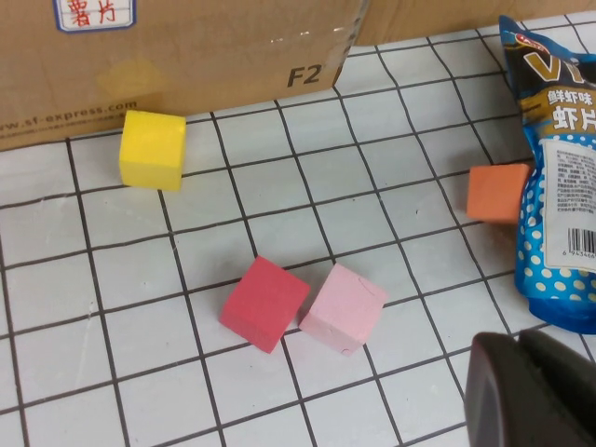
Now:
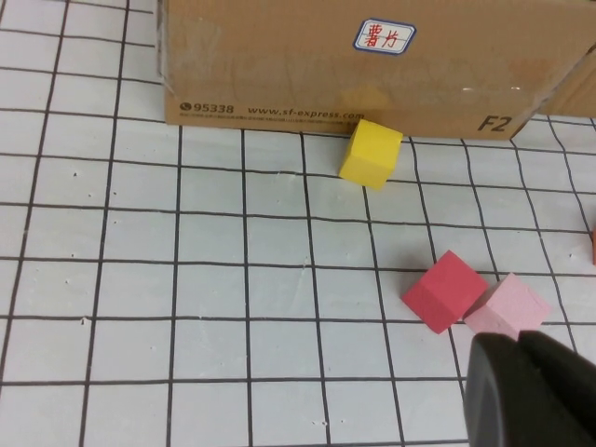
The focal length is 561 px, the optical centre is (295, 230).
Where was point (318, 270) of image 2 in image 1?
[108, 316]
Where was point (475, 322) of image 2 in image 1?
[310, 330]
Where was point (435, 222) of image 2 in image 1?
[253, 213]
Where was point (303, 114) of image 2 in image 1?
[53, 119]
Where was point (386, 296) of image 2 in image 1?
[201, 324]
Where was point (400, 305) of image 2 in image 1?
[221, 330]
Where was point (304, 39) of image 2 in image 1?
out of view
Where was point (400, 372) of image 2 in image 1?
[228, 415]
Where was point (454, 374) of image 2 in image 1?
[294, 398]
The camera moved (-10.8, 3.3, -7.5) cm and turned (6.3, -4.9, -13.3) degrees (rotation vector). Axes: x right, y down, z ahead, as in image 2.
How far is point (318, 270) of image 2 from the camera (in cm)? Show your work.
In image 1: (108, 316)
Lens distortion: small
With the camera's turn undone = (108, 316) rotated by (-6.3, 4.9, 13.3) degrees = (135, 337)
Shift in x = 135 - 318 = -183 px
Pixels from centre = 135 - 295 = -160 px
Depth = (focal length · move right - pixels from centre · move ahead) / shift = (561 · (-10.8) - (-160) · (-7.5)) / (-183) = (-6058.8 - 1200) / (-183) = -7258.8 / (-183) = 39.7 cm
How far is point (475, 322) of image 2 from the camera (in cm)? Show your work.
In image 1: (310, 330)
Lens distortion: small
With the camera's turn undone = (310, 330) rotated by (-6.3, 4.9, 13.3) degrees = (327, 402)
Shift in x = 327 - 475 = -148 px
Pixels from centre = 327 - 295 = 32 px
Depth = (focal length · move right - pixels from centre · move ahead) / shift = (561 · (-10.8) - 32 · (-7.5)) / (-148) = (-6058.8 - (-240)) / (-148) = -5818.8 / (-148) = 39.3 cm
